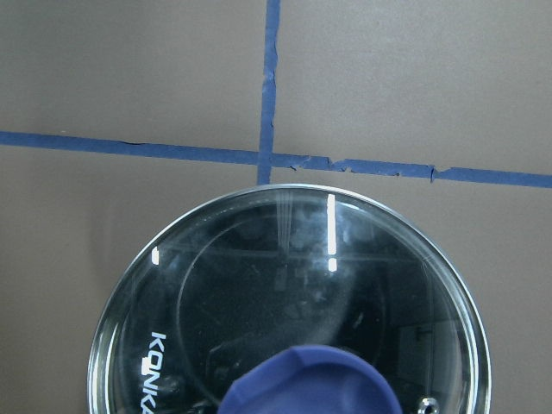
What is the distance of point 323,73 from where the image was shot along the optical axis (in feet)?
0.984

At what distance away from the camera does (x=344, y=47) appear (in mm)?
301

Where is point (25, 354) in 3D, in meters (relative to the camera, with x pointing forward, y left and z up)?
(0.287, 0.180, -0.105)

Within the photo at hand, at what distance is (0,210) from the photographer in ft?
0.947

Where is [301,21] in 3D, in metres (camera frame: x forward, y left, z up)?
(0.300, -0.019, 0.140)

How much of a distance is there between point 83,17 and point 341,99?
0.199 m

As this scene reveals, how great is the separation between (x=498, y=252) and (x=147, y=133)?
276 millimetres

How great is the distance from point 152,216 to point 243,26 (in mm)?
156

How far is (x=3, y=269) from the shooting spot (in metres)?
0.288

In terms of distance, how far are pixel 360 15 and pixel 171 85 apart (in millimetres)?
151

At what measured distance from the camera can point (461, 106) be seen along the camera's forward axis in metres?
0.303

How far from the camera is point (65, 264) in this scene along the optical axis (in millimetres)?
290

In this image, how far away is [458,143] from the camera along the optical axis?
0.303 metres

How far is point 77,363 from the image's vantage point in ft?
0.945

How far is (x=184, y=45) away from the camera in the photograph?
0.972ft

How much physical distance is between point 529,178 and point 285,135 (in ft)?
0.616

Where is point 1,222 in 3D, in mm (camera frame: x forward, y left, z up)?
(288, 199, -10)

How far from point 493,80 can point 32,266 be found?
369 millimetres
